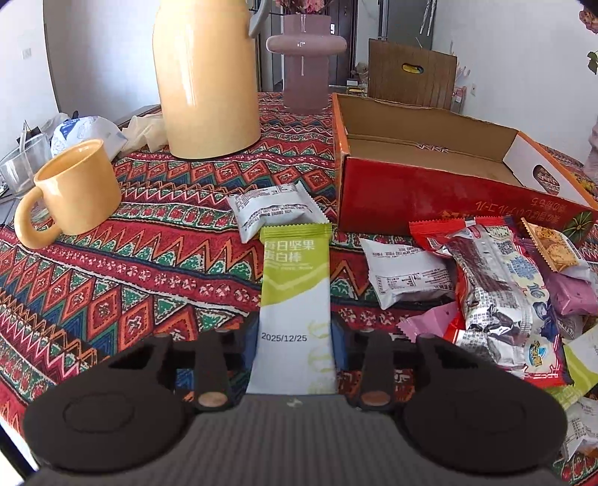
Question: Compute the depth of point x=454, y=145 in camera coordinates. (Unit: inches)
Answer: approx. 14.5 in

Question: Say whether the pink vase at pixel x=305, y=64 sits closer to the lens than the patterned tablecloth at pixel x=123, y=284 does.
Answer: no

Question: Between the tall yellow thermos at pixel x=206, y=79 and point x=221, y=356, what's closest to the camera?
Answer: point x=221, y=356

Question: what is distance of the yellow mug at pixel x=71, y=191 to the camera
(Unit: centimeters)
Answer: approx. 20.7 cm

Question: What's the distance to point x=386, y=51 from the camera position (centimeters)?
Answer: approx. 92.1 cm

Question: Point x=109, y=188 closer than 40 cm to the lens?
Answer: yes

